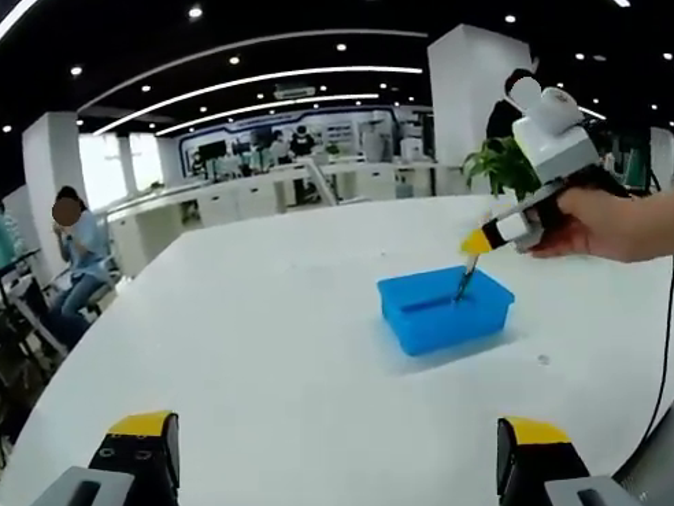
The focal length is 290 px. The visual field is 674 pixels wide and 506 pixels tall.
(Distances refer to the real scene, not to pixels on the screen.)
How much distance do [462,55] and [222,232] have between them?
11.226ft

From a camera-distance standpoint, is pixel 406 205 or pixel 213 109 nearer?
pixel 406 205

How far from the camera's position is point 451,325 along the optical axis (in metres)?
0.326

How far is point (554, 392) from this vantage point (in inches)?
9.07

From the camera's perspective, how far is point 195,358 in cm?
36.2

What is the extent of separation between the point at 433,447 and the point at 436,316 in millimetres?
218

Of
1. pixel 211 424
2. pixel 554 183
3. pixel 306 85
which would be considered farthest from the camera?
pixel 306 85

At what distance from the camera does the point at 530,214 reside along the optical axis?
0.212 metres

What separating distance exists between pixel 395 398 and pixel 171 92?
219.15 inches

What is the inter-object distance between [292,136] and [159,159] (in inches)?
123.64

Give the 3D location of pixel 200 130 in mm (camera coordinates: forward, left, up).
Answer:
(5153, 2813, 2586)

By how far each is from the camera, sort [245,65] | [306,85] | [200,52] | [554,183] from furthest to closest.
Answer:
[306,85] > [245,65] > [200,52] > [554,183]

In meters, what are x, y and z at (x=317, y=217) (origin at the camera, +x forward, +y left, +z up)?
(1.032, 0.071, 0.128)

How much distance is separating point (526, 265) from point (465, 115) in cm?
315.6

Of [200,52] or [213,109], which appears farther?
[213,109]

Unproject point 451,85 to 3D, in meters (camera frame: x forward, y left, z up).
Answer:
(3.034, -1.435, 2.164)

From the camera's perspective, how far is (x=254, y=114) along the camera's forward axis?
5.099m

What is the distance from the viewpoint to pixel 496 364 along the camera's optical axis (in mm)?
296

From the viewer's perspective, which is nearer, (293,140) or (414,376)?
(414,376)

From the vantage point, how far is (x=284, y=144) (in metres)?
5.117

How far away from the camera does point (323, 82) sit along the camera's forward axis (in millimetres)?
4853

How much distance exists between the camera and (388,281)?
415 millimetres

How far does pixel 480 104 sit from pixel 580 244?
3.270 meters
